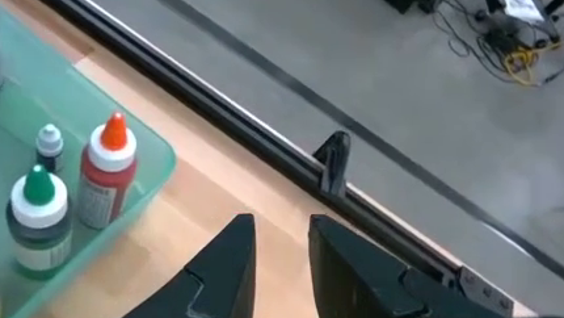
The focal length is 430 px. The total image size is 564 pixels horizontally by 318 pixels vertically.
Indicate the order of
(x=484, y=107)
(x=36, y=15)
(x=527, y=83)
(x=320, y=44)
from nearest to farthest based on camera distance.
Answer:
(x=36, y=15) → (x=320, y=44) → (x=484, y=107) → (x=527, y=83)

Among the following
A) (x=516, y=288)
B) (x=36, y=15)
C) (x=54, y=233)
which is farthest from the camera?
(x=516, y=288)

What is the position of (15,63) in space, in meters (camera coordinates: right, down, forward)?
(-0.212, -0.076, 0.324)

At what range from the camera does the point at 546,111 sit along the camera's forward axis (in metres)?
2.76

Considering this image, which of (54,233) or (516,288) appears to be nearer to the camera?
(54,233)

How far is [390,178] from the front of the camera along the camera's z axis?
6.071 feet

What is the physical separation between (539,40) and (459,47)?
800mm

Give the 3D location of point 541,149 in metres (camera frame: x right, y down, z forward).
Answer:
(1.457, -0.054, 2.502)

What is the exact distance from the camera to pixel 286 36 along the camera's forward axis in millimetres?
2063

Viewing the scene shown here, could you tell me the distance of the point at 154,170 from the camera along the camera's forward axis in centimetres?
31.7

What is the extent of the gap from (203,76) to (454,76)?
155.1 cm

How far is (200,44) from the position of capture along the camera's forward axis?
1.79m

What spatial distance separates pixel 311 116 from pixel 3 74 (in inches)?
61.43

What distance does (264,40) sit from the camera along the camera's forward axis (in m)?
1.99

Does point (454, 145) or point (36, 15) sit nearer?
point (36, 15)

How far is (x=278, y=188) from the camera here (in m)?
0.41

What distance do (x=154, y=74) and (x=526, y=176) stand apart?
2356 mm

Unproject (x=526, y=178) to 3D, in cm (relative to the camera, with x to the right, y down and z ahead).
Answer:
(126.4, 10.0, 229.1)

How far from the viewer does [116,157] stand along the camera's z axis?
0.24 m

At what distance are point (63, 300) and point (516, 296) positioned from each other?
76.21 inches

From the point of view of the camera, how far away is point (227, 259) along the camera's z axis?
0.08m

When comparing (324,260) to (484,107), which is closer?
(324,260)

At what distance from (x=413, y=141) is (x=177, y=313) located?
82.35 inches
